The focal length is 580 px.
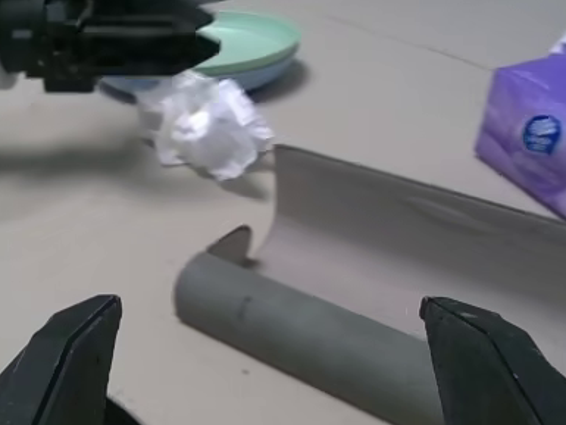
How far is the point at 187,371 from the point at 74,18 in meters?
0.190

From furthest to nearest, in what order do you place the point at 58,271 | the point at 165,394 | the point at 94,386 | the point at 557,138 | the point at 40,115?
the point at 40,115
the point at 557,138
the point at 58,271
the point at 165,394
the point at 94,386

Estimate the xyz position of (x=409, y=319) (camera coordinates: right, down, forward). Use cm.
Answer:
(5.6, 4.8, 26.4)

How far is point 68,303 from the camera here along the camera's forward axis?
0.827ft

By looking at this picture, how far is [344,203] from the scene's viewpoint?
0.283 meters

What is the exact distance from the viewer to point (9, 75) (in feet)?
1.043

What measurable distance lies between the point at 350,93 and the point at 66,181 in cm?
25.9

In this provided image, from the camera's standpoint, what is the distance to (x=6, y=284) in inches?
10.21

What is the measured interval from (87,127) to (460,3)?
0.586 m

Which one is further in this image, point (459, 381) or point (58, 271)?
point (58, 271)

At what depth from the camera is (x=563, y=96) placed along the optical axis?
13.77 inches

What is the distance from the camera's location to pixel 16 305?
9.75 inches

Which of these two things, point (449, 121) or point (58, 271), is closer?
point (58, 271)

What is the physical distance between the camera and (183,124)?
374mm

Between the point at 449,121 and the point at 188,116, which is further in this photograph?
the point at 449,121

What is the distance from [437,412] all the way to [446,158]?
0.240m

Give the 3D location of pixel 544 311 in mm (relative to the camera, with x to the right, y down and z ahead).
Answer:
(112, 43, 262)

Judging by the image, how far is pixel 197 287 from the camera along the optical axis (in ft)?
0.790

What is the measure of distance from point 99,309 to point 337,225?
194 millimetres

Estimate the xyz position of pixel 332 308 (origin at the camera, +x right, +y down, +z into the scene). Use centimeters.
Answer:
(1.9, 3.7, 22.8)

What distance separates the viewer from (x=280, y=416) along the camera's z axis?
0.693 ft

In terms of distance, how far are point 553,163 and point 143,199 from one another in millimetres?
231

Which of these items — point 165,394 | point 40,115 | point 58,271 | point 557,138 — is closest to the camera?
point 165,394
